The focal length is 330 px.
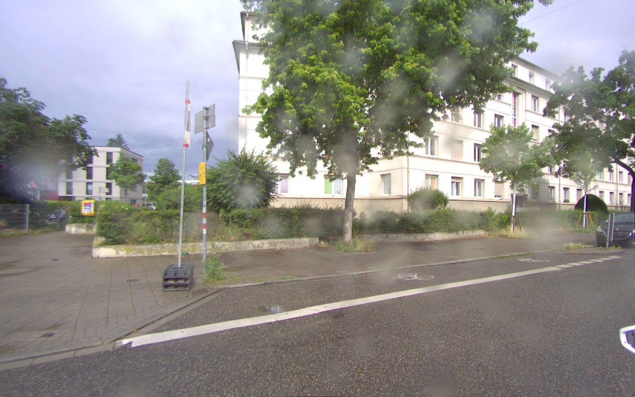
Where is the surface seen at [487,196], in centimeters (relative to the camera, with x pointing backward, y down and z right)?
(-2993, -42, 1539)

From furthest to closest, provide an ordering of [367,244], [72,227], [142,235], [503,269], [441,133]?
1. [441,133]
2. [72,227]
3. [367,244]
4. [142,235]
5. [503,269]

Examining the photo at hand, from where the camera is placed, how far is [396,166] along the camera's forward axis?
80.4ft

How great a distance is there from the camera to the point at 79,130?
57.6 feet

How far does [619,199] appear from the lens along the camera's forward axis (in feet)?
157

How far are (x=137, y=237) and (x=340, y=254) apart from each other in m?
5.71

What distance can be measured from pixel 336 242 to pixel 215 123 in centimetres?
616

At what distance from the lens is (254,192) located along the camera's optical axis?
14312 millimetres

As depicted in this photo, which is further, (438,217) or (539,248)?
(438,217)

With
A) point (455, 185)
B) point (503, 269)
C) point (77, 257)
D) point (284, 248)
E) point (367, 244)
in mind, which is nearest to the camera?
point (503, 269)

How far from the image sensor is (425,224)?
1482 centimetres

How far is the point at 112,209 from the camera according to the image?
8.86 metres

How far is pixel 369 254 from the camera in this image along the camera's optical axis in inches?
388

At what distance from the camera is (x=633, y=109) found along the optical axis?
74.0 feet

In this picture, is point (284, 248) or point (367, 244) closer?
point (284, 248)

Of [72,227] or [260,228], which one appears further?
[72,227]

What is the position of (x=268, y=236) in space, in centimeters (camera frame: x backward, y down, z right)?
(-1085, 114, -171)

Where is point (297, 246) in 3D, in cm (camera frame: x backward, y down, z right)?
(-1099, 148, -75)

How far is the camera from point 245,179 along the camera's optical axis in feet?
46.0

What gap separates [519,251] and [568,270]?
394cm

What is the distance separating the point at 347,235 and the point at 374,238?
2111 millimetres

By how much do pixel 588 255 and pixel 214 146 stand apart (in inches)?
437

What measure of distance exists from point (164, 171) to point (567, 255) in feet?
154
